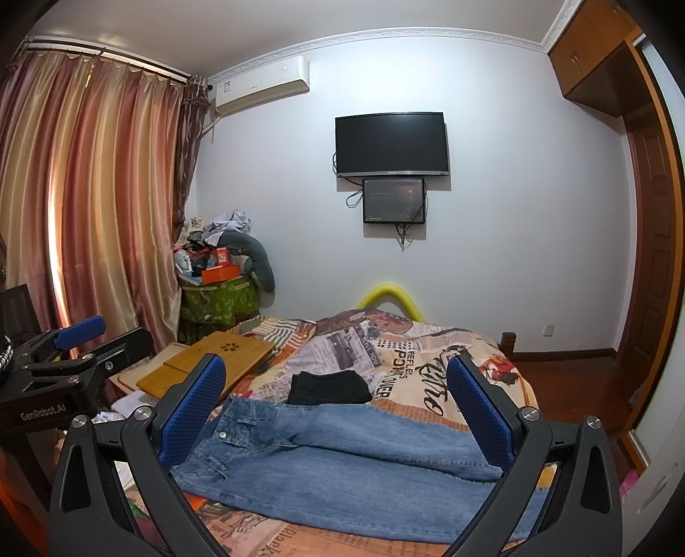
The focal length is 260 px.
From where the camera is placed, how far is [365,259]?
1.795 metres

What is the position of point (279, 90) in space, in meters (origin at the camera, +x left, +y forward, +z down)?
(0.426, 1.607, -1.489)

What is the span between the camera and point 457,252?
5.250 feet

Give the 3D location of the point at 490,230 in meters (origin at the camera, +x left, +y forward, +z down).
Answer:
(-1.018, 1.497, -0.353)

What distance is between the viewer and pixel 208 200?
6.820ft

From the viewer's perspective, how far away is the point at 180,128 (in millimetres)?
1696

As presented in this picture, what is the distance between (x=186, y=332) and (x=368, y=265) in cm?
148.8

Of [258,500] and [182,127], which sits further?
[182,127]

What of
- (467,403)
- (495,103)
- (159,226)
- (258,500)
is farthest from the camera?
(159,226)

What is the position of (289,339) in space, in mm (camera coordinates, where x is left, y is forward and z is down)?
(218, 1240, 264)

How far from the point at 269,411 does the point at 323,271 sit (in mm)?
1371

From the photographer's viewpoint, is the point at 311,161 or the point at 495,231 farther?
the point at 311,161

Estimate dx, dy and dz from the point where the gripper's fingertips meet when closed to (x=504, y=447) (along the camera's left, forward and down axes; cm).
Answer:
(-5.4, -6.9, 1.6)

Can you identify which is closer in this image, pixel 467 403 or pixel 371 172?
pixel 467 403

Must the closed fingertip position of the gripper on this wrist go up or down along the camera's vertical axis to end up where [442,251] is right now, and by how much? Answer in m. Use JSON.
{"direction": "up", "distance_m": 0.249}

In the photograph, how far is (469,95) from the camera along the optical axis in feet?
4.279

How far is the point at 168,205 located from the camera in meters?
1.741

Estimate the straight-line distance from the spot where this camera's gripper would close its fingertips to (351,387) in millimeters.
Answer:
634

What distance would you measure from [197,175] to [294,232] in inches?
45.97

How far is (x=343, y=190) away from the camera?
1.734m

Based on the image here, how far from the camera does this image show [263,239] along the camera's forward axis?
199.2 centimetres

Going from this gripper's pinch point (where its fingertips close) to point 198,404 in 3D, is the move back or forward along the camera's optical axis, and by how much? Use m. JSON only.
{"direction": "back", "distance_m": 0.045}

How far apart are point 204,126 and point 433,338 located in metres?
2.516

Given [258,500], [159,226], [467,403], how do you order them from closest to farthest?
[467,403]
[258,500]
[159,226]

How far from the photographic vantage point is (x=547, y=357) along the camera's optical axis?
149.8cm

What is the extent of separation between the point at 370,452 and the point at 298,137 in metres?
1.950

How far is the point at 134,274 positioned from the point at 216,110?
1.533m
